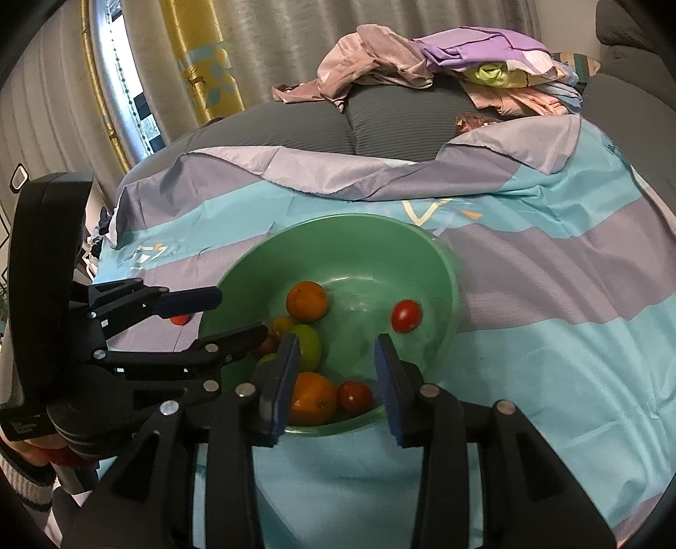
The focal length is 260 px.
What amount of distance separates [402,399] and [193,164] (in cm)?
64.8

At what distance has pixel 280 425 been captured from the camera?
7.0 centimetres

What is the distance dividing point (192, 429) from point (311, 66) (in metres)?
1.055

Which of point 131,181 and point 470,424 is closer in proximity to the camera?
point 470,424

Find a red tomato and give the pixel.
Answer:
(180, 320)

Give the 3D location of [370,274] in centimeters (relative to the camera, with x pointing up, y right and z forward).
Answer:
(0.2, 3.2, 26.8)

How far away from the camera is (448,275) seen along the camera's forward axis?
170 mm

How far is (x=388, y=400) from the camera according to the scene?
0.085m

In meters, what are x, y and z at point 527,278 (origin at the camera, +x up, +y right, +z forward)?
(-0.002, 0.216, 0.240)

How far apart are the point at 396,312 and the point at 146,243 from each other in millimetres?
650

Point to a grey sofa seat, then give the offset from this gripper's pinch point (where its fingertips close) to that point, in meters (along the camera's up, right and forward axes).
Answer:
(317, 123), offset (0.362, -0.047, 0.351)

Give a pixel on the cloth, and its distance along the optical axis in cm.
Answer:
(549, 296), 21.8 cm

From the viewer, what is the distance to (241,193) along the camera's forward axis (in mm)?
523

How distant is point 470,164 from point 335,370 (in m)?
0.394

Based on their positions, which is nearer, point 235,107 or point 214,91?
point 214,91

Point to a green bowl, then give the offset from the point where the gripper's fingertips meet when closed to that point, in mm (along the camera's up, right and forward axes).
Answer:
[448, 270], offset (41, 75, 41)

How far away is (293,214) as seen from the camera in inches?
17.01

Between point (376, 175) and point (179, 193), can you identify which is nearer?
point (376, 175)

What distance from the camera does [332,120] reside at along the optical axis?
1.567 feet

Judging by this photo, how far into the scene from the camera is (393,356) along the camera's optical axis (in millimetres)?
99

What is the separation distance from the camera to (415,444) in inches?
2.54
